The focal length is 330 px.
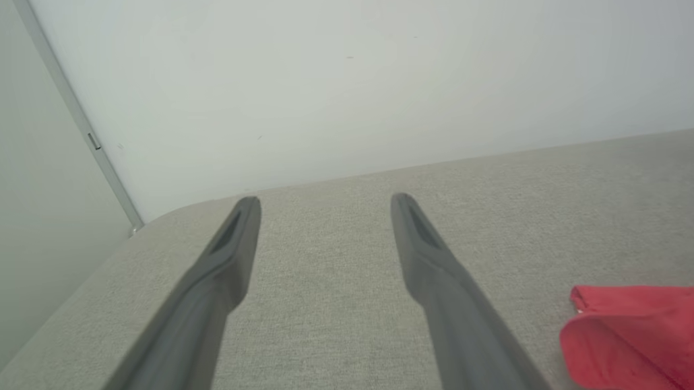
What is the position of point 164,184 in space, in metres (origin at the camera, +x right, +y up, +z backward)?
(-0.419, 0.025, -0.752)

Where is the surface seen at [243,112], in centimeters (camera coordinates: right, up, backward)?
(-20.9, 16.7, -66.0)

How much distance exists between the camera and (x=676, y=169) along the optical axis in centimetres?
35.7

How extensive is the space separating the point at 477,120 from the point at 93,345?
66.3cm

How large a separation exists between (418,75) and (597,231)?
416 millimetres

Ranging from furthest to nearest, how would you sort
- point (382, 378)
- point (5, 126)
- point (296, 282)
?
point (5, 126)
point (296, 282)
point (382, 378)

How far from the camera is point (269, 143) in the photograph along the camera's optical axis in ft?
2.264

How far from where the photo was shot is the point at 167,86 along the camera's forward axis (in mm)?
641

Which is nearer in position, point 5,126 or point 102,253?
point 5,126

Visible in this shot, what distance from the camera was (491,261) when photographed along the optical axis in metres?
0.288

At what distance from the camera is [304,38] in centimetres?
58.7

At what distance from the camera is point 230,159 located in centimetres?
71.4

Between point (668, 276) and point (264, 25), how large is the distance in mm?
633

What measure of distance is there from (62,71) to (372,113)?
2.070 ft

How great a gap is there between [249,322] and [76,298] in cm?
25.5

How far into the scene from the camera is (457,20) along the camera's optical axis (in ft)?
1.839

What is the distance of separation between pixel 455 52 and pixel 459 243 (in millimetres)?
416

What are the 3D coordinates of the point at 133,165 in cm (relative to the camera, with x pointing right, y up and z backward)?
(-48.4, 6.7, -73.3)

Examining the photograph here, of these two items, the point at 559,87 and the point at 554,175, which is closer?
the point at 554,175

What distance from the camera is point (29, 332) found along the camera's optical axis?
0.522m

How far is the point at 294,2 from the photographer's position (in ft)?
1.836

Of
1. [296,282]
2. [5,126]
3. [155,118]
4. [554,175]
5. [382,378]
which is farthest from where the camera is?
[155,118]

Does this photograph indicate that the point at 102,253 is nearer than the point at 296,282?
No
